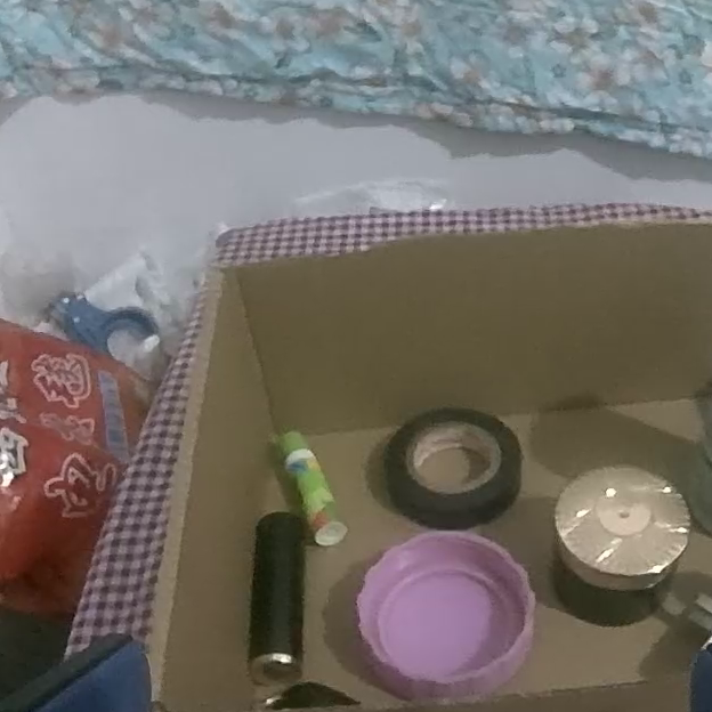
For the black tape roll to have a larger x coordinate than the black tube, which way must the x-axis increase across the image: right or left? Right
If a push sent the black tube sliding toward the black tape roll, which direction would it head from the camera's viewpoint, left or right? Right
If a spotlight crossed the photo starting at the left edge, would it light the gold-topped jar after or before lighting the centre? After
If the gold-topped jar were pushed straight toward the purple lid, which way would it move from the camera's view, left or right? Left
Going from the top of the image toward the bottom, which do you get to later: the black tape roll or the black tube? The black tube
